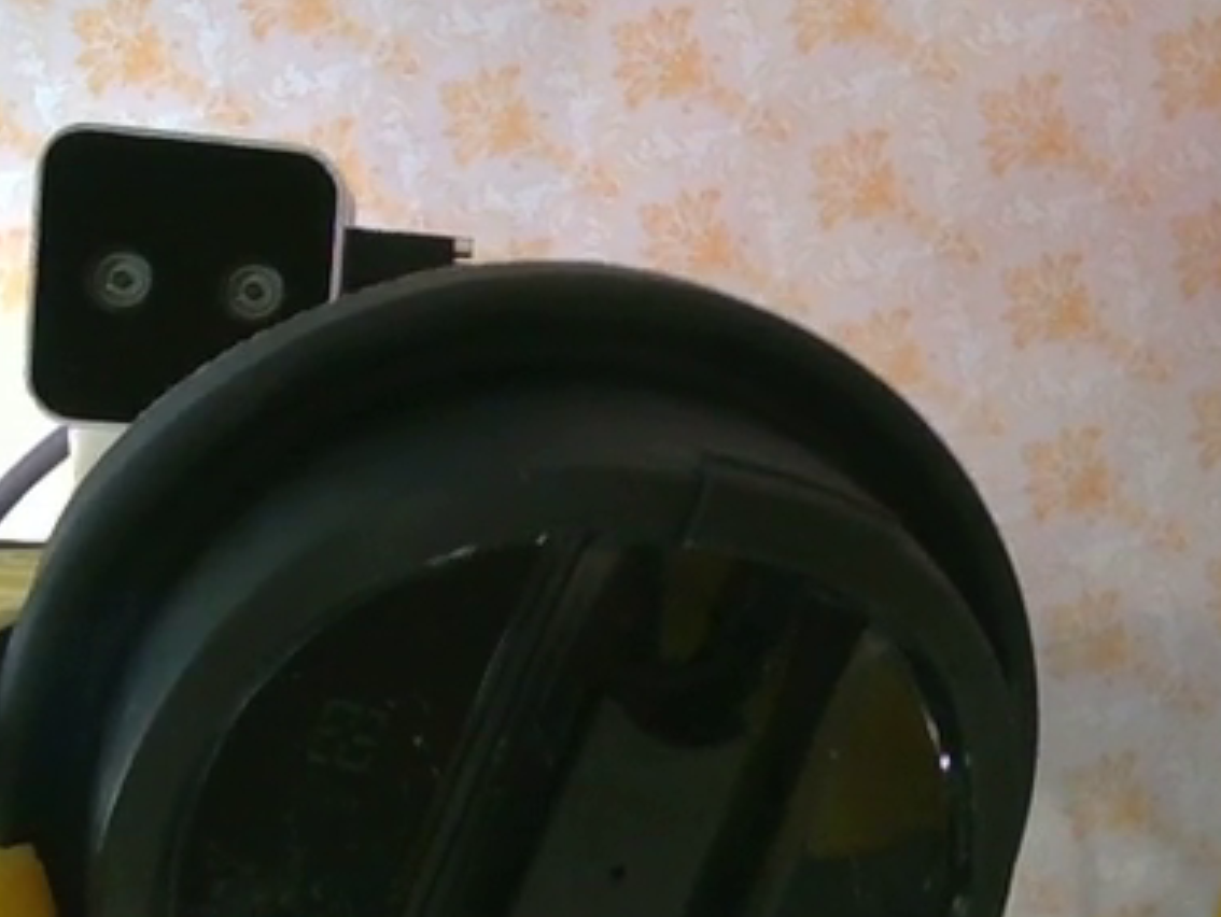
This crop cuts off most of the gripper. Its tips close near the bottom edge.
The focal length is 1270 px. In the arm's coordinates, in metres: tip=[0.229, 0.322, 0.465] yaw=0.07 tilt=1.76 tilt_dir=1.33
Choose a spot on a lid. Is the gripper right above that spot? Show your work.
Lid: at (521, 773)
Where the gripper would land: (635, 913)
Gap right in the picture ≈ 0.005 m (measured in the arm's xy plane; from this camera angle, the point appears left of the landing spot)
Gap up in the picture ≈ -0.002 m
Picture right, in the arm's axes = (cos(yaw), sin(yaw)) = (cos(0.07), sin(0.07)) = (0.998, 0.070)
Picture up, in the arm's axes = (-sin(yaw), cos(yaw)) = (-0.070, 0.998)
Move = gap right × picture right + gap up × picture up = 0.005 × (0.998, 0.070) + (-0.002) × (-0.070, 0.998) = (0.005, -0.002) m
Target = tip + move = (0.229, 0.322) + (0.005, -0.002) = (0.234, 0.320) m
Length of the move = √(0.005² + (-0.002)²) = 0.005 m
Lined up (within 0.02 m)? 0.005 < 0.02, so yes
